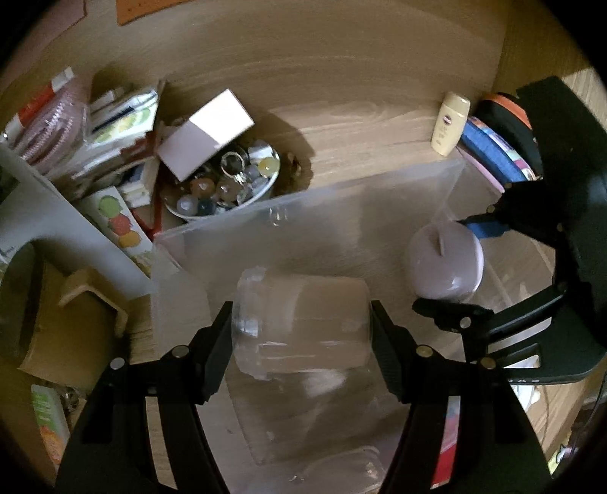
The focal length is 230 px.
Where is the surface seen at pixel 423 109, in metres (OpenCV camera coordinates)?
(0.175, -0.198, 0.264)

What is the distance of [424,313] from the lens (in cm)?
13.8

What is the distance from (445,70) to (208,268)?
0.380m

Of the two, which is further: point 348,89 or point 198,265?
point 348,89

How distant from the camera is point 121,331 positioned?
0.136 m

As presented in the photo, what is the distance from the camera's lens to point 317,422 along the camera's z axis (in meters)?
0.125

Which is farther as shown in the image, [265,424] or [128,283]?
[128,283]

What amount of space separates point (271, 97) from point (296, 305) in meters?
0.202

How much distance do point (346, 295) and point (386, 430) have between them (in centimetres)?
11.2

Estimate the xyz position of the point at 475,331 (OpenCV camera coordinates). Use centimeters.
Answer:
(9.1, 4.5, 9.2)

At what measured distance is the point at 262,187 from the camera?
0.571ft

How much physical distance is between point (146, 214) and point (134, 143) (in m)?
0.058

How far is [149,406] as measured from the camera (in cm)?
12.2

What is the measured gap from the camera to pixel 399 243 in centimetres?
20.3

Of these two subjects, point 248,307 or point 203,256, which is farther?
point 203,256

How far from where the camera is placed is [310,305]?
107mm

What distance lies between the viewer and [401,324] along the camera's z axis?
0.162 metres

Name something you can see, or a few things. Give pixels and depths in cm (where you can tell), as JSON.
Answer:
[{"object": "white box", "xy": [205, 133], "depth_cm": 14.1}, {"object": "cream bottle", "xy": [449, 124], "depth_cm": 25.0}, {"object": "clear plastic bin", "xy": [341, 198]}, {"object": "clear plastic jar", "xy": [299, 323]}]
